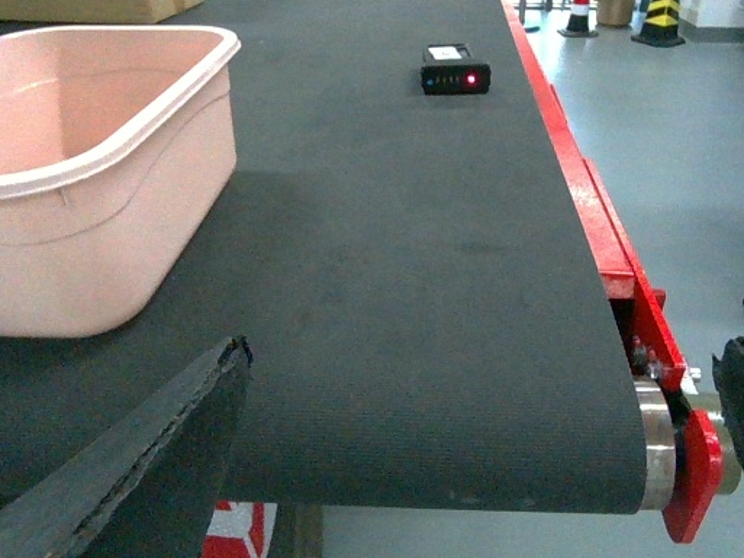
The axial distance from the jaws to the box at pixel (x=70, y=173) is 0.20m.
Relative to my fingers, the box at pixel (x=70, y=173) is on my left.
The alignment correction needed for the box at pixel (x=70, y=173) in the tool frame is 0.20m left and 0.06m down.
